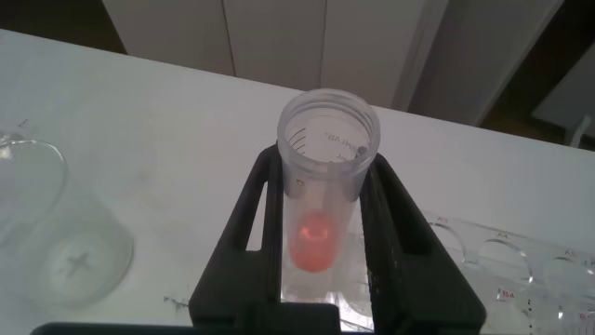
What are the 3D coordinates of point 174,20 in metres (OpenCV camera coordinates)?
(-0.444, -0.550, 1.101)

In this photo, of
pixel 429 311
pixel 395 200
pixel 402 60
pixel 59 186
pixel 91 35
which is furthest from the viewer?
pixel 91 35

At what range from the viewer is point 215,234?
0.252m

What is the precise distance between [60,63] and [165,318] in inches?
14.19

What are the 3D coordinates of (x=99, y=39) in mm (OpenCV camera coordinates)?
(-1145, -769, 1752)

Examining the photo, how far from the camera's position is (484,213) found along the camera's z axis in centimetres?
26.6

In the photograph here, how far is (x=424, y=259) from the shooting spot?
0.076m

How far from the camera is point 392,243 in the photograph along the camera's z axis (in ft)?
0.266

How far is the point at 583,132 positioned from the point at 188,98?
1467 mm

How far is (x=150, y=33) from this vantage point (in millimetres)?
1114

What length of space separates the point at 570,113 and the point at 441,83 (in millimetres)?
610

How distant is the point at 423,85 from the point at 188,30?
88.4cm

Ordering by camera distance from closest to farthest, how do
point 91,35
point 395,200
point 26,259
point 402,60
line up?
point 395,200 → point 26,259 → point 402,60 → point 91,35

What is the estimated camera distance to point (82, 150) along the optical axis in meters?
0.303

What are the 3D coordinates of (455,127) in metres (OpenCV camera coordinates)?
(0.171, -0.047, 0.322)

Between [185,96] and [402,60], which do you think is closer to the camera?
[185,96]

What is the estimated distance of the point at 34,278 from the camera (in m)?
0.231

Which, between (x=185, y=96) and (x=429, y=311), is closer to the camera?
(x=429, y=311)

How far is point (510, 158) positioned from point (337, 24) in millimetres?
722

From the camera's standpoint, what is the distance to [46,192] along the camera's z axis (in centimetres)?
27.5

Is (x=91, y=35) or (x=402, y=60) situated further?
(x=91, y=35)

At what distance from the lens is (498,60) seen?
0.808 m

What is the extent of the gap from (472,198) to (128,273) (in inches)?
11.80
